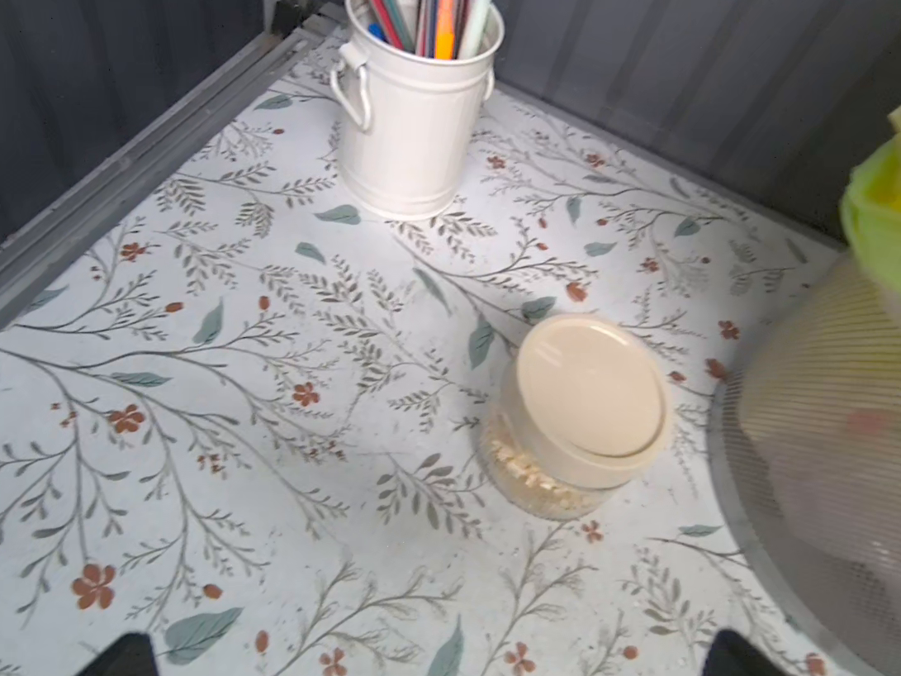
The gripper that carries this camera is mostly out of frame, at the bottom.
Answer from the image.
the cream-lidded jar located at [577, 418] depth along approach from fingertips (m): 0.148
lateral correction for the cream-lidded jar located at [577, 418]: right
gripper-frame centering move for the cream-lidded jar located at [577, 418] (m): right 0.069 / down 0.053
